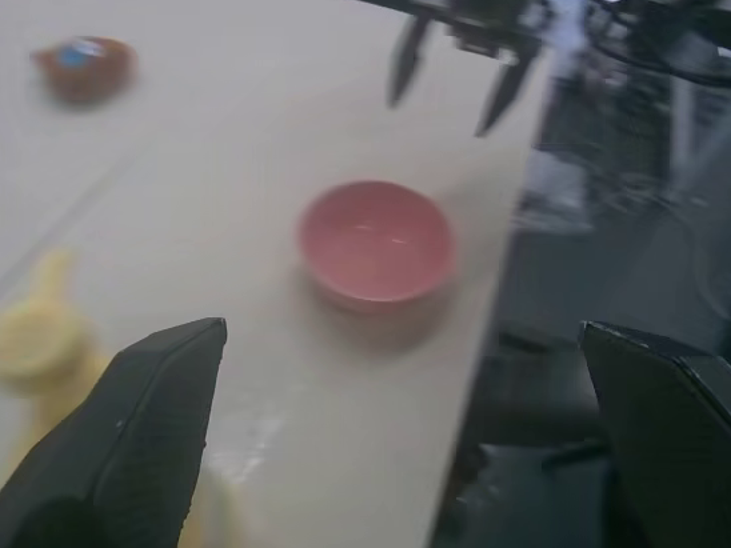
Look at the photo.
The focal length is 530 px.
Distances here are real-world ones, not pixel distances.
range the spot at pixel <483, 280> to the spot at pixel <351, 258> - 11.4 cm
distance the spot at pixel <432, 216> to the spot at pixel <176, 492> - 37.3 cm
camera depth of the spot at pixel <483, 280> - 44.6 cm
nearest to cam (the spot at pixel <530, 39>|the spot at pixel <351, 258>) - The spot at pixel <530, 39>
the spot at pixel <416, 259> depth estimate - 43.5 cm
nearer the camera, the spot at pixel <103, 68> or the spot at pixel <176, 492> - The spot at pixel <176, 492>
